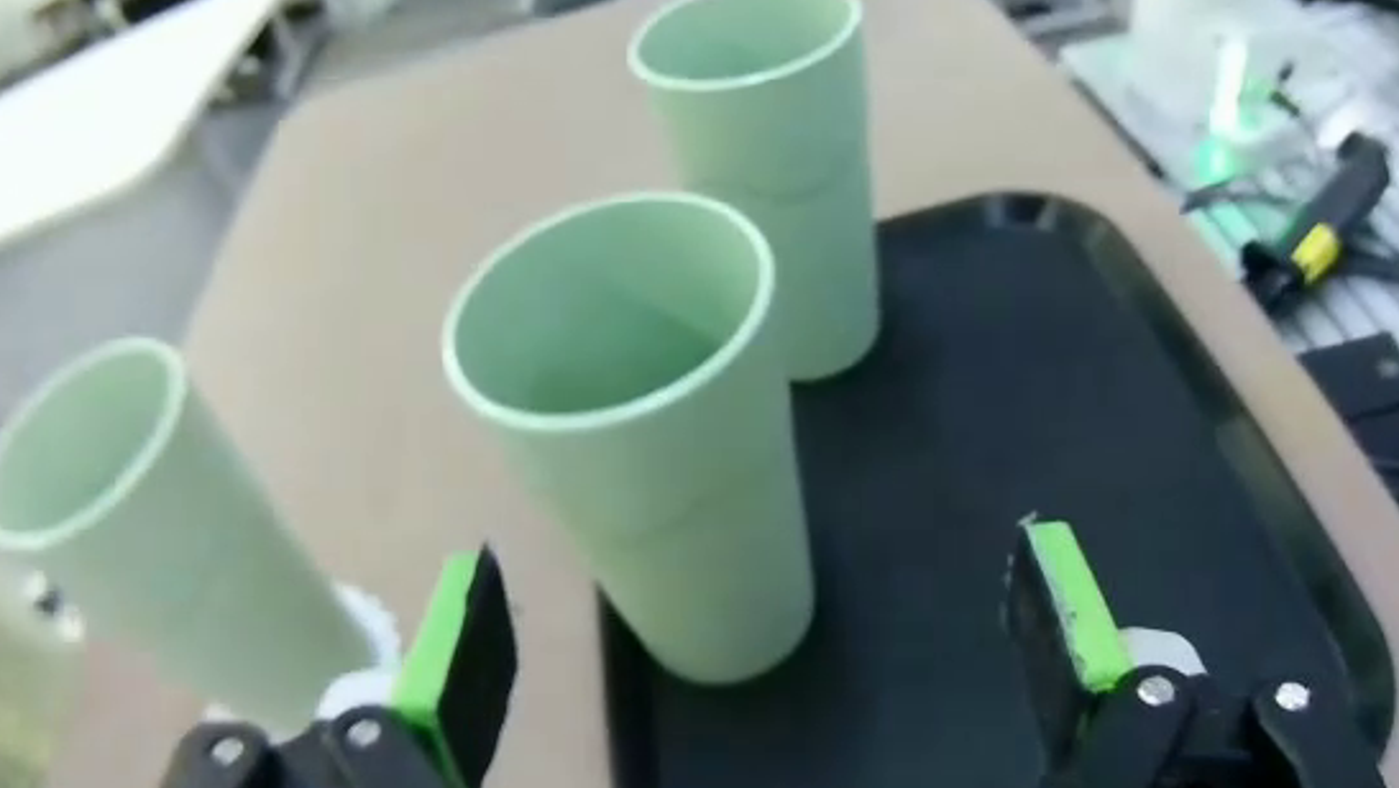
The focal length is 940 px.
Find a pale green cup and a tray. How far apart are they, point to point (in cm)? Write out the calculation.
Pale green cup: pixel (612, 344), depth ≈ 29.0 cm
Tray: pixel (1037, 382), depth ≈ 37.8 cm
Gap across the image ≈ 17.4 cm
Depth gap = 37.8 - 29.0 = 8.8 cm
Total distance = √(gap across the image² + depth gap²) = √(17.4² + 8.8²) = 19.5 cm
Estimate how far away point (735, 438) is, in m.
0.223
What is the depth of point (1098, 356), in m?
0.378
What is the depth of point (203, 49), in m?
1.091
